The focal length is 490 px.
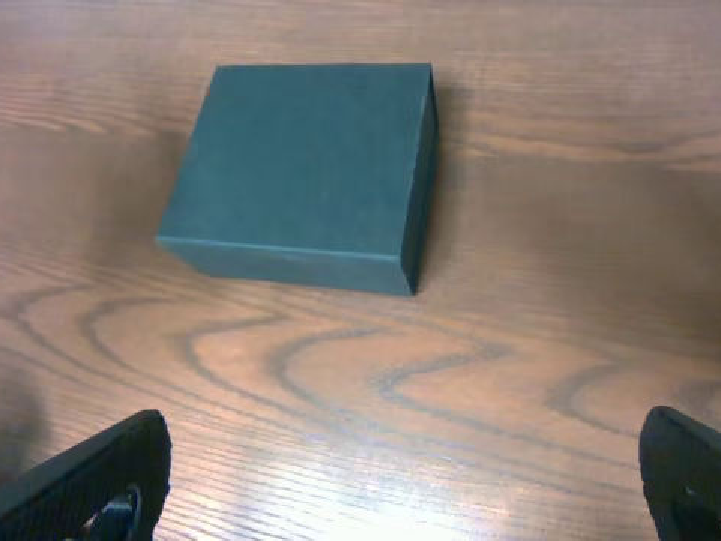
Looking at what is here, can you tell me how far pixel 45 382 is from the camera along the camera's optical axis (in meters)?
0.48

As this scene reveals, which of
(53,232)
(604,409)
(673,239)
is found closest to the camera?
(604,409)

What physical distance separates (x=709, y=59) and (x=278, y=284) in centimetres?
45.8

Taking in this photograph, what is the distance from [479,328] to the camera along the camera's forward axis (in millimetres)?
399

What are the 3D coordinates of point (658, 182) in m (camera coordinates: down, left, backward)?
(-0.077, -0.260, -0.403)

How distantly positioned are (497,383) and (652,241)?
17.7 cm

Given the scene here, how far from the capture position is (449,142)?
46.8 centimetres

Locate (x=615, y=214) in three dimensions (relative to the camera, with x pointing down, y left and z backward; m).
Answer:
(-0.049, -0.220, -0.404)

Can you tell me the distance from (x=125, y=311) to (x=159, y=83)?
0.28m

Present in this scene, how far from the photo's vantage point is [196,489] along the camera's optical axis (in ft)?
1.35

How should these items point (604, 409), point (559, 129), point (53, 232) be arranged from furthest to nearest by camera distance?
point (53, 232) > point (559, 129) > point (604, 409)

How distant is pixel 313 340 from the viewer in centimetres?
43.1

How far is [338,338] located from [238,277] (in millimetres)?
118

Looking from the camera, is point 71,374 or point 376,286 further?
point 71,374

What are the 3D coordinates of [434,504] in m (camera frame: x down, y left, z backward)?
(0.175, -0.056, -0.362)

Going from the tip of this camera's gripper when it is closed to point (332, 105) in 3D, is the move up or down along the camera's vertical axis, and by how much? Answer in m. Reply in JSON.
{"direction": "up", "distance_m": 0.171}

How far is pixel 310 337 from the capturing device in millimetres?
433

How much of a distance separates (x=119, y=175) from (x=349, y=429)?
1.243 feet

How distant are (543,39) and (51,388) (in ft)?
1.94

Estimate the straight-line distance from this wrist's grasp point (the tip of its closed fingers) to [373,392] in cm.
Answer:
31.5

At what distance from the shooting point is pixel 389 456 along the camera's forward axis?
382 mm

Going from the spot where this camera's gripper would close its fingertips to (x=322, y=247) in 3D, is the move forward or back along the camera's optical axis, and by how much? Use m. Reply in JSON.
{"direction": "forward", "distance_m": 0.267}

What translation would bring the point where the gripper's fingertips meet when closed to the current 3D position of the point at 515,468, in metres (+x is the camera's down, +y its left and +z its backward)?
(0.114, -0.110, -0.262)

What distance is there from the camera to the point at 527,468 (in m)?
0.35

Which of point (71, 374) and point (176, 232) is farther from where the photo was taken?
point (71, 374)

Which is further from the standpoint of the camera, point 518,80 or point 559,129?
point 518,80

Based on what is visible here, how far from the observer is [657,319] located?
366 millimetres
